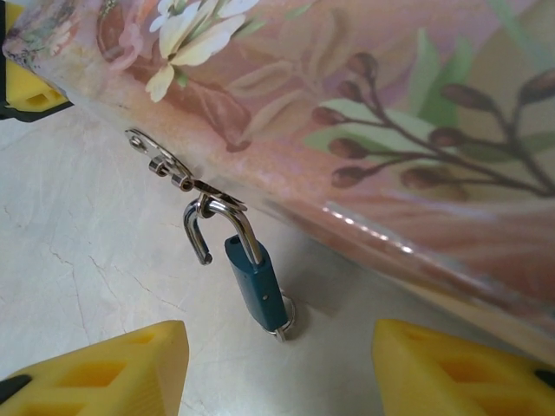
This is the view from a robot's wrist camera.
(1) Of the teal padlock at pixel (256, 282) and the point at (207, 348), which sits deeper in the scene?
Solution: point at (207, 348)
(2) Of the point at (504, 355) and the point at (100, 211), which sits deeper in the scene?
Solution: point at (100, 211)
(3) Of the point at (423, 369) and the point at (246, 230), which sits deeper in the scene?
Solution: point at (246, 230)
(4) Of the point at (101, 277) and the point at (82, 220), which sits deeper in the scene?
Solution: point at (82, 220)
(5) If you measured straight from the point at (504, 355) to the teal padlock at pixel (256, 282) with a ruler, what would you get, in m? Leave out the unit.
Solution: 0.062
